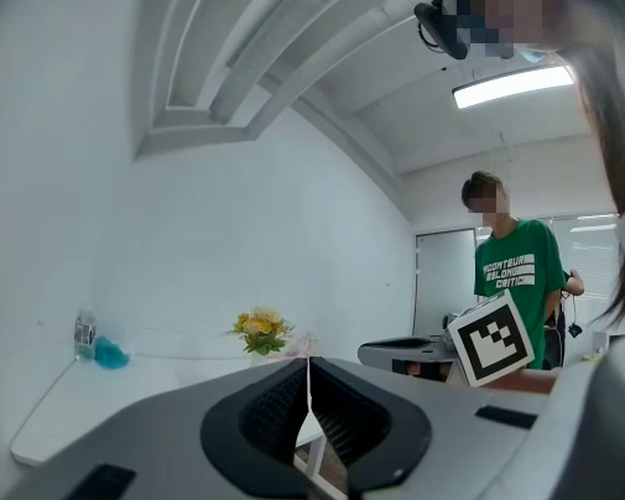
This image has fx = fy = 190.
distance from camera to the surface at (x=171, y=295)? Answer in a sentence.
Judging by eye, the surface at (x=171, y=295) is 66 centimeters from the camera.
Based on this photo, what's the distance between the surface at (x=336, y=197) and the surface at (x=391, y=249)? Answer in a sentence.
The 3D distance between the surface at (x=336, y=197) and the surface at (x=391, y=249) comes to 95 centimeters.
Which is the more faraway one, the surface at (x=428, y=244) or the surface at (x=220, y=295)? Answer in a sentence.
Comparing the surface at (x=428, y=244) with the surface at (x=220, y=295), the object at greater depth is the surface at (x=428, y=244).
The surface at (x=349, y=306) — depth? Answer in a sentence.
The z-distance from the camera to the surface at (x=349, y=306) is 139 centimeters.
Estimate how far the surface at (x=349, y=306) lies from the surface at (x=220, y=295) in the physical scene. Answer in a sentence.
The surface at (x=349, y=306) lies at a distance from the surface at (x=220, y=295) of about 96 centimeters.
